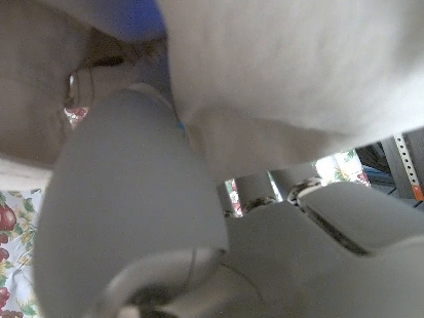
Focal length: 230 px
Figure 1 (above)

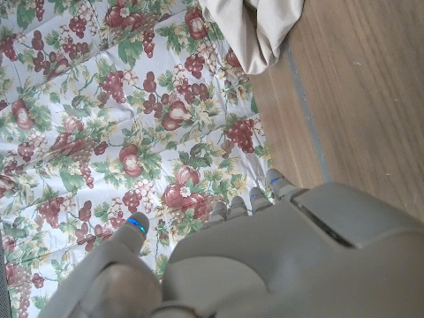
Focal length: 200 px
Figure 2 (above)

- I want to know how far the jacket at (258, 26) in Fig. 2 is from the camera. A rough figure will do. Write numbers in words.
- Two hundred sixty millimetres.
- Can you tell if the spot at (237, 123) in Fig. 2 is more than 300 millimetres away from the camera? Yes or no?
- Yes.
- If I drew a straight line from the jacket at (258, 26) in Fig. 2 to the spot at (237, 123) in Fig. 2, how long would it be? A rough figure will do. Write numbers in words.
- Two hundred eighty-seven millimetres.
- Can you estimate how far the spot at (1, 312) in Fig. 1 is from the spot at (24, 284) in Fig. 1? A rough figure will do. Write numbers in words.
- Seventy-five millimetres.
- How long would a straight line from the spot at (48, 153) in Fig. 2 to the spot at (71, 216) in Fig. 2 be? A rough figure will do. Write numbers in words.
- Two hundred four millimetres.
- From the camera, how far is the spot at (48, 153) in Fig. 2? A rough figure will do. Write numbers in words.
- Five hundred eighty millimetres.
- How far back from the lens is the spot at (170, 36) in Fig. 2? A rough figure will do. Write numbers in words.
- Five hundred sixty-nine millimetres.
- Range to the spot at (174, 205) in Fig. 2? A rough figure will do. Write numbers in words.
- Five hundred thirty-three millimetres.
